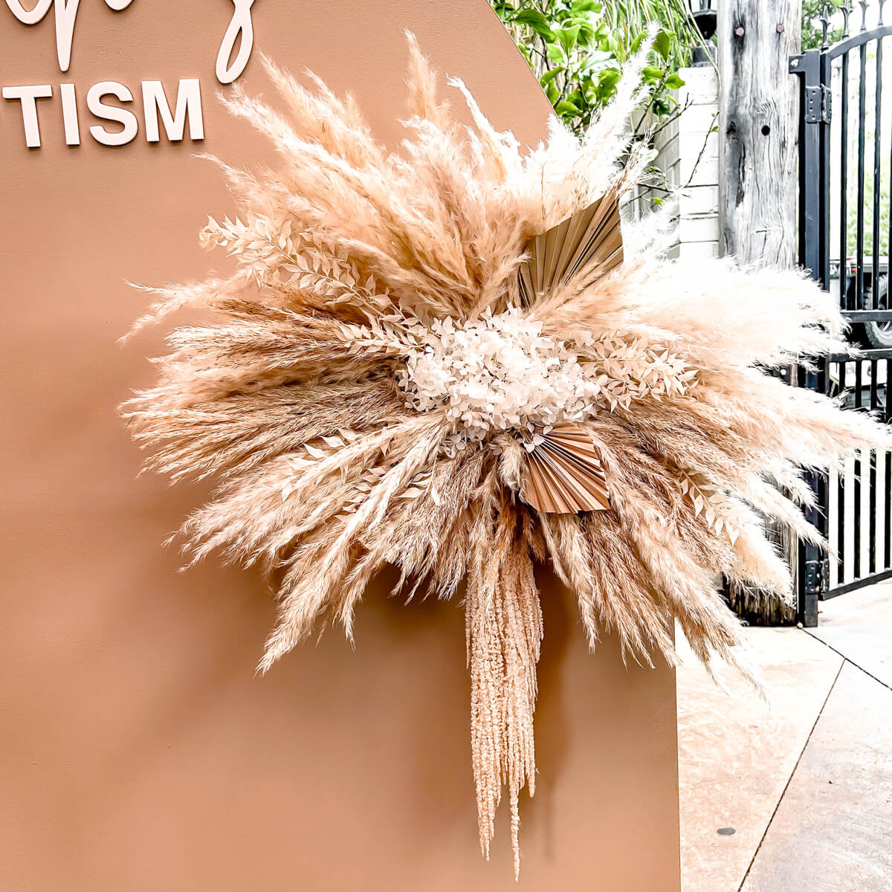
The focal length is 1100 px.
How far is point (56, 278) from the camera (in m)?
1.62
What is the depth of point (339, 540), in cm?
141.9
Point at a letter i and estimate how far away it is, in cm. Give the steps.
Position in the image: (70, 114)
Opposite edges: (66, 84), (73, 144)
Span in pixels = √((73 - 66)² + (144 - 84)²) = 60 px
True span ≈ 8.9 cm
Distance from the camera = focal length × true span / span in pixels = 1100 × 8.9 / 60 = 163.2 cm
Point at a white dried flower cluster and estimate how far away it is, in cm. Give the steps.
Position in the image: (496, 375)
Opposite edges: (406, 364), (600, 389)
Span in pixels = √((600 - 406)² + (389 - 364)²) = 196 px
True span ≈ 27.0 cm
Distance from the camera = focal length × true span / span in pixels = 1100 × 27.0 / 196 = 151.5 cm
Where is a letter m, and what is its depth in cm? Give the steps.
Position in the image: (181, 114)
Opposite edges: (143, 106), (201, 115)
Span in pixels = √((201 - 143)² + (115 - 106)²) = 59 px
True span ≈ 8.6 cm
Distance from the camera = focal length × true span / span in pixels = 1100 × 8.6 / 59 = 160.3 cm
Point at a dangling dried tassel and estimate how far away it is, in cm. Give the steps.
Position in the image: (502, 682)
Opposite edges: (513, 543), (516, 877)
Span in pixels = √((516 - 513)² + (877 - 543)²) = 334 px
True span ≈ 46.1 cm
Distance from the camera = focal length × true span / span in pixels = 1100 × 46.1 / 334 = 151.8 cm
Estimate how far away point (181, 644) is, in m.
1.69
